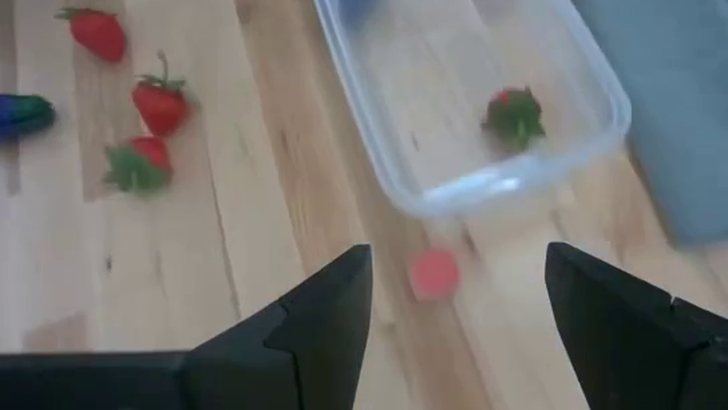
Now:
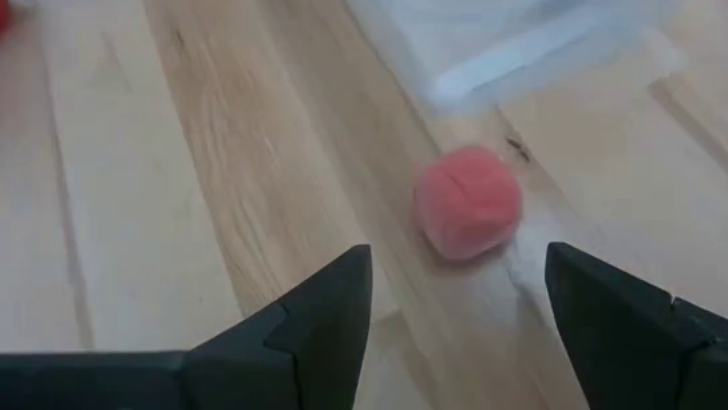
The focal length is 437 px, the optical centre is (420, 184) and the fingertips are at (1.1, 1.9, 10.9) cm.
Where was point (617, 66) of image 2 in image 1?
[534, 198]
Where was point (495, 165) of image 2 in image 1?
[448, 260]
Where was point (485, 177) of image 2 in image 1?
[441, 267]
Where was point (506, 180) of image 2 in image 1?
[454, 268]
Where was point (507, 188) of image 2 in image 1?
[455, 272]
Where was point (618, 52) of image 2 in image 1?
[537, 189]
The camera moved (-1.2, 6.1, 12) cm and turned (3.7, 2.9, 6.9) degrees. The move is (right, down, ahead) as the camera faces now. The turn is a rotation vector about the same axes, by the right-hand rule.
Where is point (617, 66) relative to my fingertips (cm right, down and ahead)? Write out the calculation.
Same point in image 1: (534, 198)
Lens distortion: small
Corrected for the turn = (534, 198) rotated by (-3.7, -2.9, -6.9) degrees = (514, 214)
Parallax in y = 214 - 66 = 148 px
Pixels from centre = 214 - 184 = 30 px
Depth = (focal length * move down - pixels from centre * move ahead) / parallax = (437 * 6.1 - 30 * 12) / 148 = (2665.7 - 360) / 148 = 2305.7 / 148 = 15.6 cm
Right of the camera = (x - centre x) * depth / focal length = (617 - 420) * 15.6 / 437 = 7.0 cm
Down from the camera = (y - centre y) * depth / focal length = (66 - 184) * 15.6 / 437 = -4.2 cm
Offset = (right, down, depth) - fingertips = (7.0, -4.2, 15.6) - (1.1, 1.9, 10.9) = (5.9, -6.1, 4.7) cm
If I closed now, would that point be between the fingertips? no
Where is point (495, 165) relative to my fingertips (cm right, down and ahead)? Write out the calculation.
Same point in image 1: (448, 260)
Lens distortion: small
Corrected for the turn = (448, 260) rotated by (-3.7, -2.9, -6.9) degrees = (437, 287)
Parallax in y = 287 - 165 = 122 px
Pixels from centre = 287 - 184 = 103 px
Depth = (focal length * move down - pixels from centre * move ahead) / parallax = (437 * 6.1 - 103 * 12) / 122 = (2665.7 - 1236) / 122 = 1429.7 / 122 = 11.7 cm
Right of the camera = (x - centre x) * depth / focal length = (495 - 420) * 11.7 / 437 = 2.0 cm
Down from the camera = (y - centre y) * depth / focal length = (165 - 184) * 11.7 / 437 = -0.5 cm
Offset = (right, down, depth) - fingertips = (2.0, -0.5, 11.7) - (1.1, 1.9, 10.9) = (0.9, -2.4, 0.8) cm
If I closed now, would that point be between the fingertips? no
